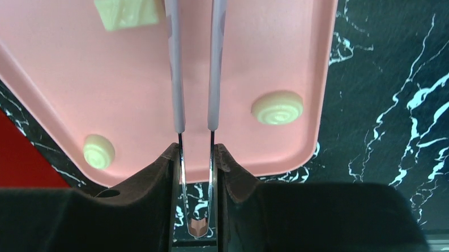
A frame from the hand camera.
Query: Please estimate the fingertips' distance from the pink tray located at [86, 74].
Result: 10.1 cm
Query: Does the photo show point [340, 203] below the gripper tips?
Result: yes
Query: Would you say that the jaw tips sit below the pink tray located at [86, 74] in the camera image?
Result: yes
